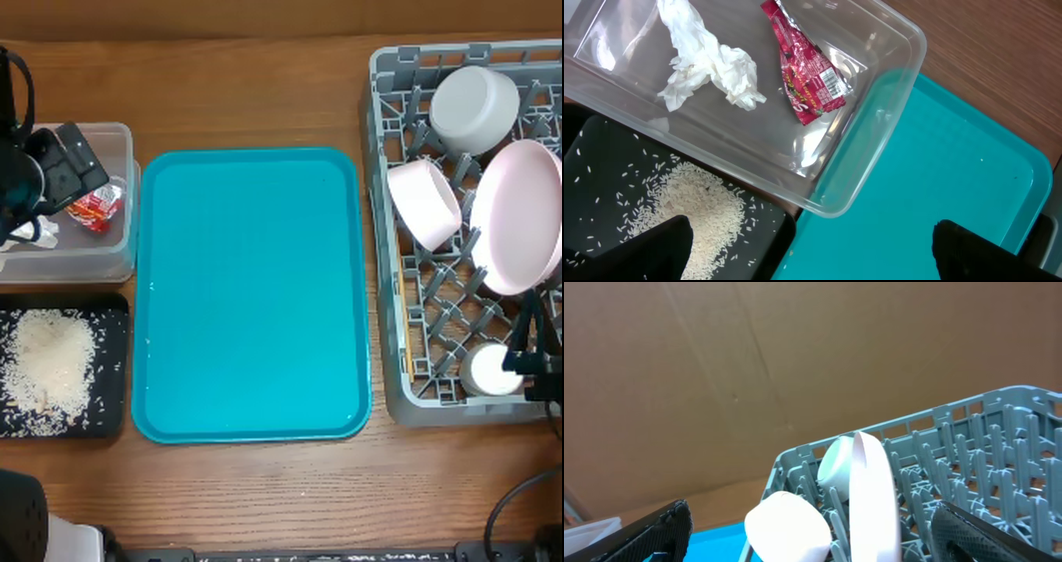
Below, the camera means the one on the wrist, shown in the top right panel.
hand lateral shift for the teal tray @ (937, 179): 172mm to the right.
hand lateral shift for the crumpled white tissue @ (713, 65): 98mm to the left.
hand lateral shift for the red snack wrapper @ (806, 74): 8mm to the left.
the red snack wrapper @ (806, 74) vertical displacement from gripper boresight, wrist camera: 15mm up.
